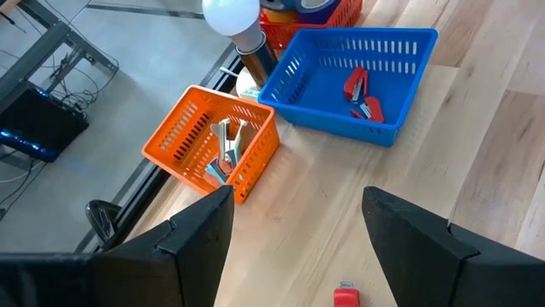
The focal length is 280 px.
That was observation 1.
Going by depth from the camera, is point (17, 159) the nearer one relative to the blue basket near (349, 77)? no
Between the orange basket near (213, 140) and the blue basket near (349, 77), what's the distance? approx. 19.4cm
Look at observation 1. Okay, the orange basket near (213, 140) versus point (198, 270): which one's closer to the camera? point (198, 270)
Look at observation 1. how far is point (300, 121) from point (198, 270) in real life approx. 25.8cm
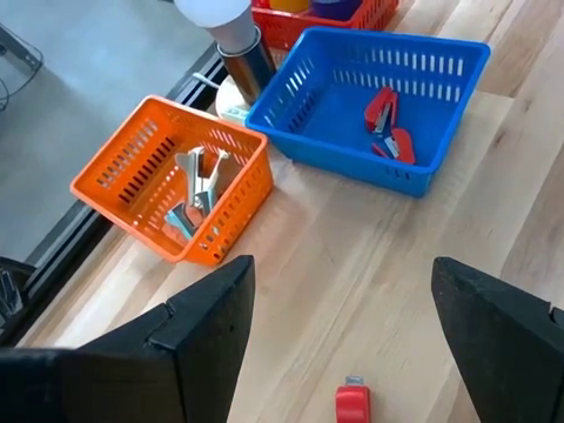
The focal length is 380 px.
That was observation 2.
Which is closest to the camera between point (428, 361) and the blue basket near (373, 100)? point (428, 361)
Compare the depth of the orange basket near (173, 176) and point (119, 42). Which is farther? point (119, 42)
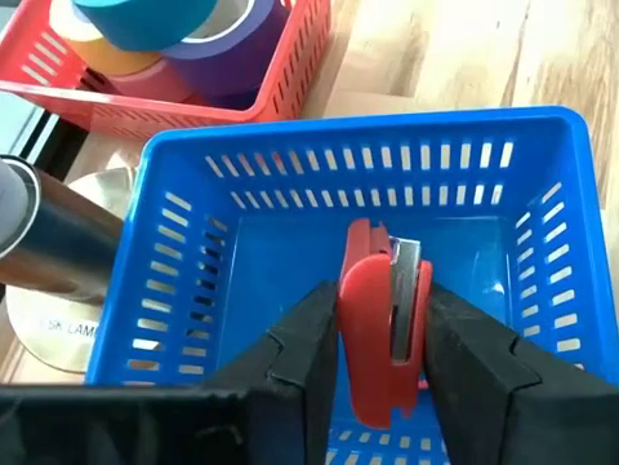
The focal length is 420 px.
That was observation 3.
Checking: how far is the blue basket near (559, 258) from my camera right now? approx. 12.5cm
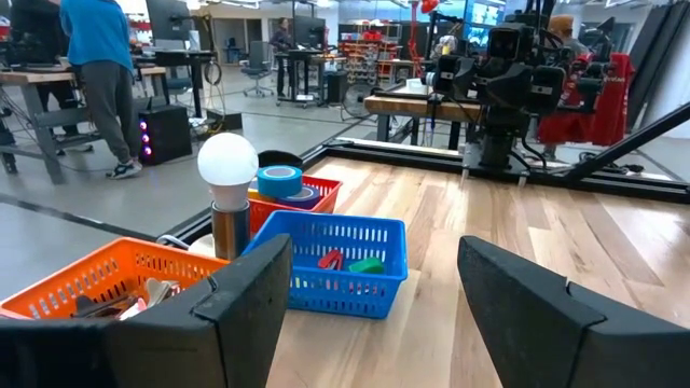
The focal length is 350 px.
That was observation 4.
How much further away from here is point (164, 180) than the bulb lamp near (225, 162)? approx. 259.0cm
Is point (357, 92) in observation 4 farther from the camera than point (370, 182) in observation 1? yes
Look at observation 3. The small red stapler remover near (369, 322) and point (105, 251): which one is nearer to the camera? the small red stapler remover near (369, 322)
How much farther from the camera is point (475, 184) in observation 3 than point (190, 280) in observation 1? 8.9cm
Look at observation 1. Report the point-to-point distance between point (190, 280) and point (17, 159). approx. 317.4cm
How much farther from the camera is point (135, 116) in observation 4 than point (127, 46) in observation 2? 52.5cm
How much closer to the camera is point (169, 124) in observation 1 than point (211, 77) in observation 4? 403.5cm
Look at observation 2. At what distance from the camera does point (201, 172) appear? approx. 35.0cm
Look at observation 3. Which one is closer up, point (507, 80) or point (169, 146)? point (169, 146)
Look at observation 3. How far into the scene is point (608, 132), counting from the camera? approx. 17.2cm
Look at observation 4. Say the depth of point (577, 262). approx. 42.1cm
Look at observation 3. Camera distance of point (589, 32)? approx. 19.1cm
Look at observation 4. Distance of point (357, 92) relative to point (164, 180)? approx. 272.1cm
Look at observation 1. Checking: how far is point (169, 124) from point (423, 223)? approx. 34.4cm
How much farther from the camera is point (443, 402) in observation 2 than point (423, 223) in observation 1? 13.8cm
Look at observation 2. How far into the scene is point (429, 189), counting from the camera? approx. 27.9cm
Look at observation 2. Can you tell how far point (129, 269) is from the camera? approx. 34.8cm
